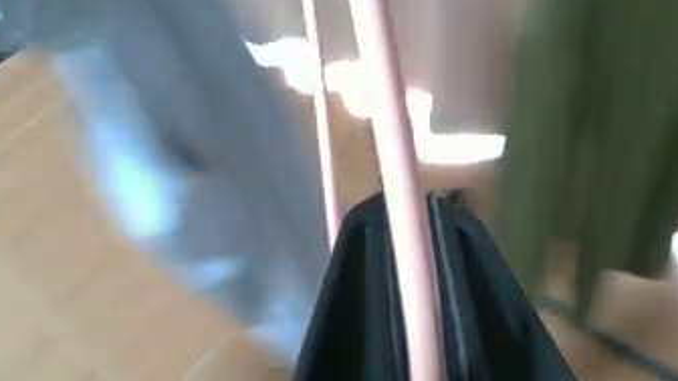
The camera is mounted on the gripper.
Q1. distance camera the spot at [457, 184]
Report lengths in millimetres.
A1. Roughly 1196 millimetres.

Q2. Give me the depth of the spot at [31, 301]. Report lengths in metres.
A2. About 1.293 metres from the camera.

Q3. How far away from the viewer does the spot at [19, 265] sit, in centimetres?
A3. 134.0 centimetres, roughly.

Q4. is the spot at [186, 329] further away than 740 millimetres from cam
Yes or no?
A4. yes

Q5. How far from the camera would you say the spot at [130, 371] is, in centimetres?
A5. The camera is 117.9 centimetres from the spot at [130, 371].

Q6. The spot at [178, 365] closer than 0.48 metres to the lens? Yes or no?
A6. no

